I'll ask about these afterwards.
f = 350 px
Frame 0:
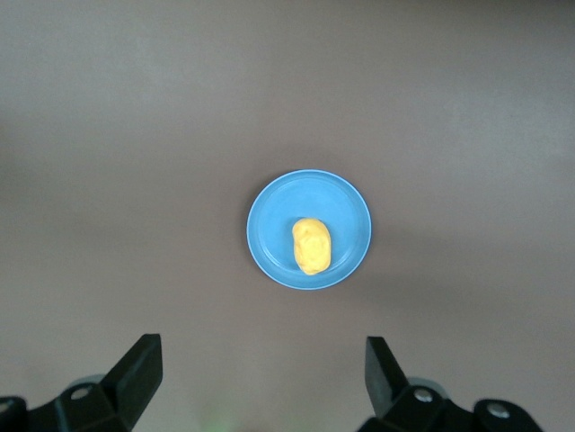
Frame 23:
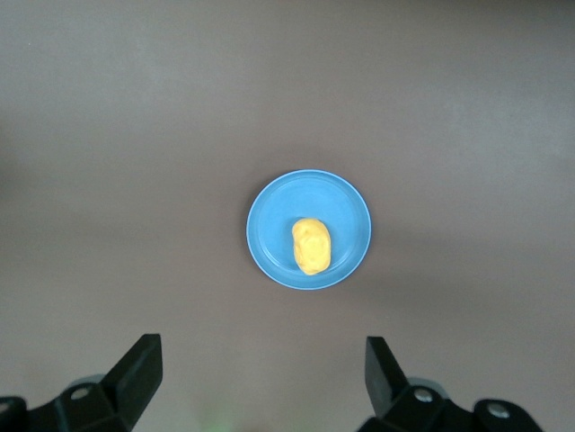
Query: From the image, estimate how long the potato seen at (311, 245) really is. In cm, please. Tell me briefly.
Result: 8.9 cm or so.
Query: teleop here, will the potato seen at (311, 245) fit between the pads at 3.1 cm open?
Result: No
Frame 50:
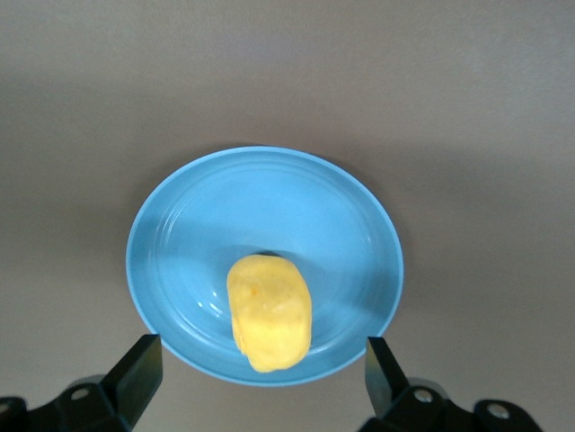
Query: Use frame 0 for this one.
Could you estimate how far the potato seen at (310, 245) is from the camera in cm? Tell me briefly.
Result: The potato seen at (310, 245) sits about 53.1 cm away.
